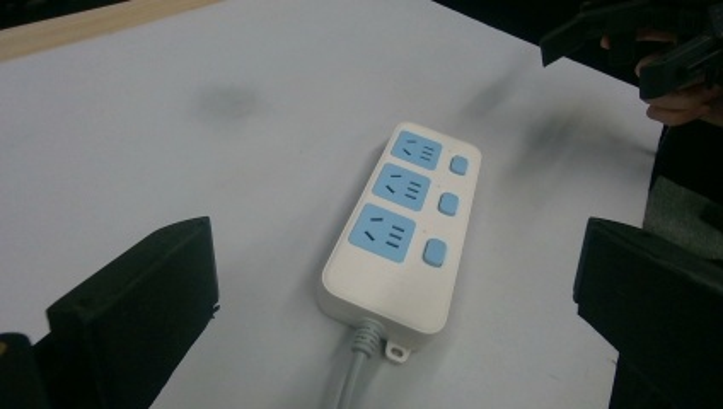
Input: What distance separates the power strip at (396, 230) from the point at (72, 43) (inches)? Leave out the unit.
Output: 13.9
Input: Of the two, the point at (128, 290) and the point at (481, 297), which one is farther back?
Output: point at (481, 297)
